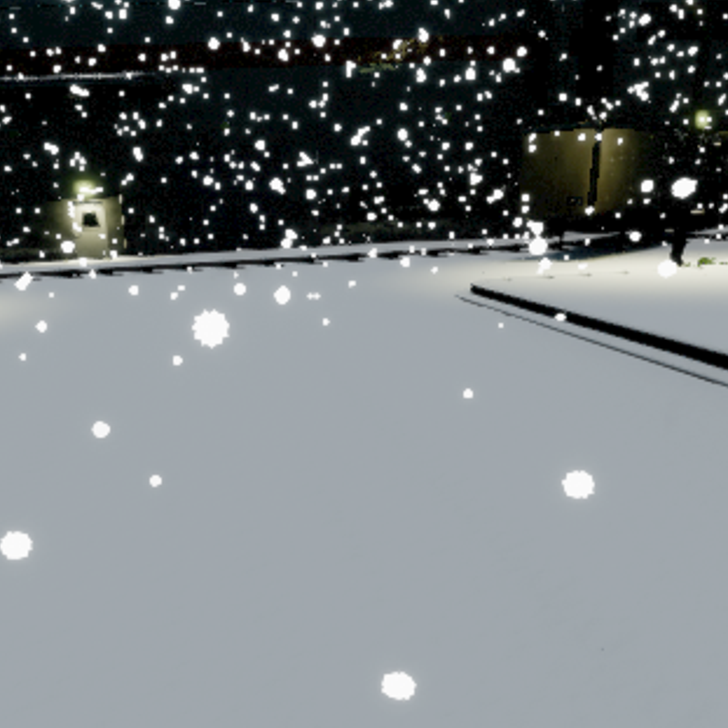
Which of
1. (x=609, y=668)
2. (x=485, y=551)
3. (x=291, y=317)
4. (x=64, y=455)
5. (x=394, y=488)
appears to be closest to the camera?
(x=609, y=668)

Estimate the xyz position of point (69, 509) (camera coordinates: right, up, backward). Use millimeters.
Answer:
(-2494, -1218, -5962)

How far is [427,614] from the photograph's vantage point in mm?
4372

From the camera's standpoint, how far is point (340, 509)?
598 cm

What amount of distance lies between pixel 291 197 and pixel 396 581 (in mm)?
32765

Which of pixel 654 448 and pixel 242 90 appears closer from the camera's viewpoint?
pixel 654 448

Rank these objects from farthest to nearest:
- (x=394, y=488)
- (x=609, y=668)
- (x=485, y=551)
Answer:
(x=394, y=488), (x=485, y=551), (x=609, y=668)

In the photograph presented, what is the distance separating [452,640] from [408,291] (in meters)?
16.5

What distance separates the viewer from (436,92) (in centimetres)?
3686

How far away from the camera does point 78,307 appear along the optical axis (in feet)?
62.6

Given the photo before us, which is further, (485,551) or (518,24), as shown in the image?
(518,24)

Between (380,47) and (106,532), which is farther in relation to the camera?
(380,47)

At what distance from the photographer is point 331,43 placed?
35112mm

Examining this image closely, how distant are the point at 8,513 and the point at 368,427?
3901 mm

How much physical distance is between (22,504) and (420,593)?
3626 mm

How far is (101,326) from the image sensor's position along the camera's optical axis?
52.1 feet

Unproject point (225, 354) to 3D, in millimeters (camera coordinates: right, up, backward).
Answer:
(-2342, 118, -12510)

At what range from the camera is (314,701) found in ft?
11.6

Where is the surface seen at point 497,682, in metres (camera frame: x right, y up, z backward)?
(0.68, -1.64, -3.74)

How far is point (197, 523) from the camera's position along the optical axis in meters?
5.69

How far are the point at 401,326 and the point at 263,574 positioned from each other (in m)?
10.3

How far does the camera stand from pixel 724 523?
5764 mm

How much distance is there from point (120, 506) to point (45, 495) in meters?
0.82
